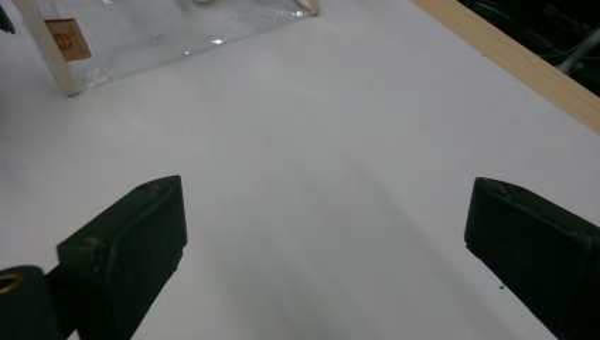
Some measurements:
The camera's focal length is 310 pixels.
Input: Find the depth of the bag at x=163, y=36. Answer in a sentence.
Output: Seen from the camera, the bag at x=163, y=36 lies at a depth of 29.1 centimetres.
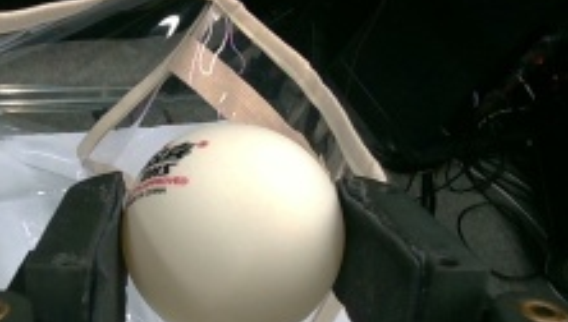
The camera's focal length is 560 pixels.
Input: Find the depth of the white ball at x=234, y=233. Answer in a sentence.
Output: Seen from the camera, the white ball at x=234, y=233 lies at a depth of 8.5 centimetres.
